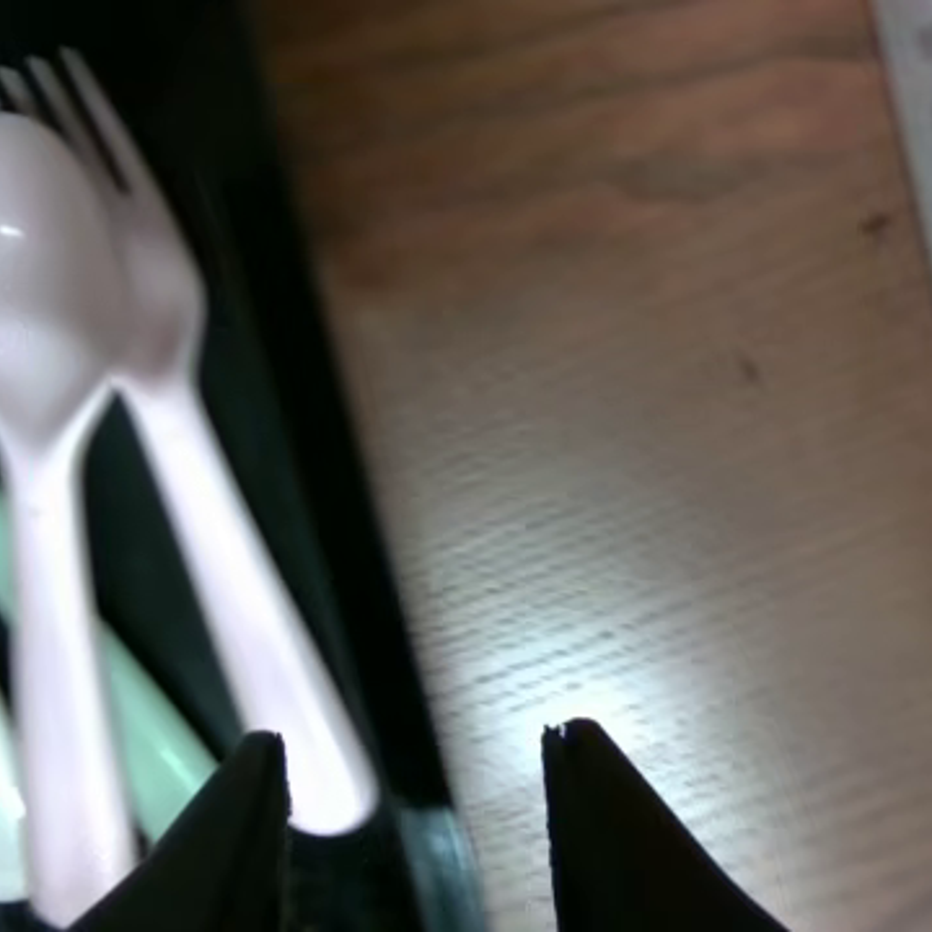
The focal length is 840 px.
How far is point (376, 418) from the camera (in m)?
0.17
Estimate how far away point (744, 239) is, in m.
0.17
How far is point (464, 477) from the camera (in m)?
0.18
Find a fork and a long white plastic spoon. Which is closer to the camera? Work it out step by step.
Fork: at (278, 676), depth ≈ 17.3 cm
Long white plastic spoon: at (24, 267), depth ≈ 14.1 cm
Comparison: 14.1 < 17.3
Closer to the camera: long white plastic spoon
